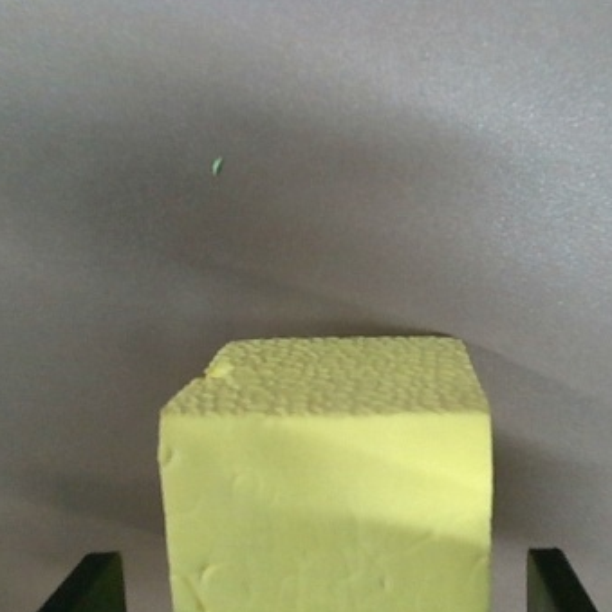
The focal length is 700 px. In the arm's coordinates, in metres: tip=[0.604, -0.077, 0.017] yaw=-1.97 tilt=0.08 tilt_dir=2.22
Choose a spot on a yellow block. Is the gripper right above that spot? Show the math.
Yellow block: at (329, 528)
Spot straight below the gripper: (326, 560)
Gap right in the picture ≈ 0.004 m
Gap up in the picture ≈ 0.029 m
Picture right, in the arm's axes = (cos(yaw), sin(yaw)) = (cos(-1.97), sin(-1.97)) = (-0.389, -0.921)
Picture up, in the arm's axes = (-sin(yaw), cos(yaw)) = (0.921, -0.389)
Move = gap right · picture right + gap up · picture up = 0.004 · (-0.389, -0.921) + 0.029 · (0.921, -0.389) = (0.025, -0.015) m
Target = tip + move = (0.604, -0.077) + (0.025, -0.015) = (0.629, -0.092) m
Length of the move = √(0.025² + (-0.015)²) = 0.029 m
Lined up (within 0.02 m)? 0.029 ≥ 0.02, so no
